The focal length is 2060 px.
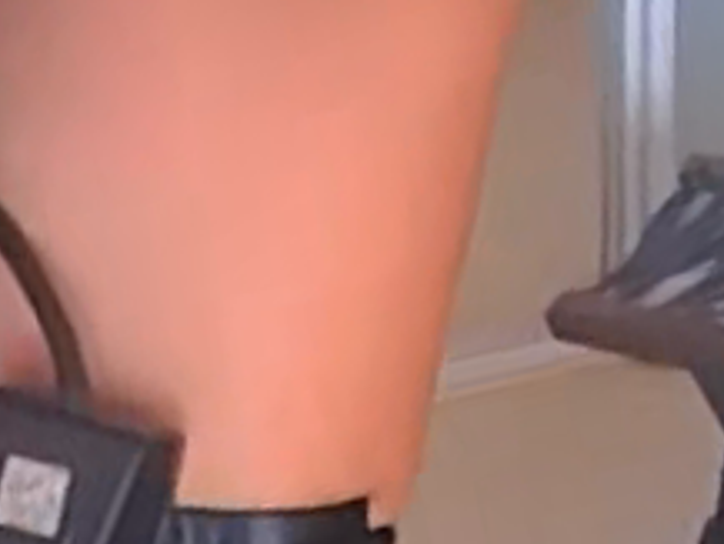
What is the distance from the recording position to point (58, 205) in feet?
1.176

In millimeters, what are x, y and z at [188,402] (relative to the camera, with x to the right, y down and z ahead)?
(-30, 22, 355)

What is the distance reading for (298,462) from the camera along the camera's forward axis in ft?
1.184

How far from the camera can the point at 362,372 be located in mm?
361

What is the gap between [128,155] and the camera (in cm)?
35.7

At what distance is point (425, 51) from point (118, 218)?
60 mm

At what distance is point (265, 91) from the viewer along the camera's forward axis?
1.165ft

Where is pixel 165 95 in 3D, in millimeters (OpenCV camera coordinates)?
(-34, -30, 356)

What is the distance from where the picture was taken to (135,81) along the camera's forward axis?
14.02 inches

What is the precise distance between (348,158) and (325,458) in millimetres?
53

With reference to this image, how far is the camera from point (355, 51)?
35.5cm

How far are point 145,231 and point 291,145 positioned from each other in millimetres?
29

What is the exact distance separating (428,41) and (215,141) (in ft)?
0.133

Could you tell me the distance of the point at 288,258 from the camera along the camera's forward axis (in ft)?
1.168

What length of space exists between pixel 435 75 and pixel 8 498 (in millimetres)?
102

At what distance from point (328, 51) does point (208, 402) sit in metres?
0.063

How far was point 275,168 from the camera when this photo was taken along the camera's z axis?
1.167 ft

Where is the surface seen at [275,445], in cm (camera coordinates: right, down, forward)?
(-1.5, 3.0, 35.8)
